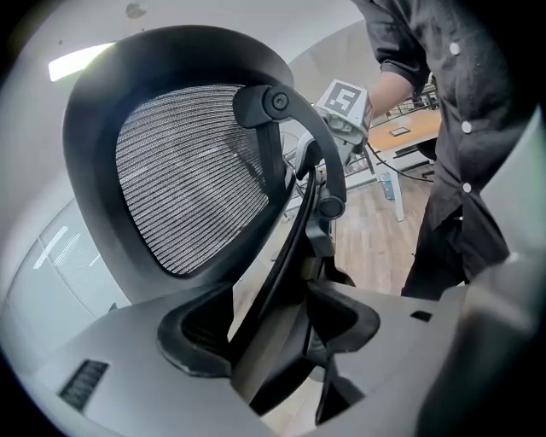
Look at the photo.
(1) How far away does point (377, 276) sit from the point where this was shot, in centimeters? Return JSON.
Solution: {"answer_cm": 72}
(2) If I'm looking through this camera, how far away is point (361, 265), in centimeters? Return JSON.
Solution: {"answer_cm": 86}
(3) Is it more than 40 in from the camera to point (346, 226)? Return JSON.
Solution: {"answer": true}
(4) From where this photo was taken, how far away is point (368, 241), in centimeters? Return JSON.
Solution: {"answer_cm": 97}
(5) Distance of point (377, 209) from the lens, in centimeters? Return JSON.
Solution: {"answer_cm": 115}
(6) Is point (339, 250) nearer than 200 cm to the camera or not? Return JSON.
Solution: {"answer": true}
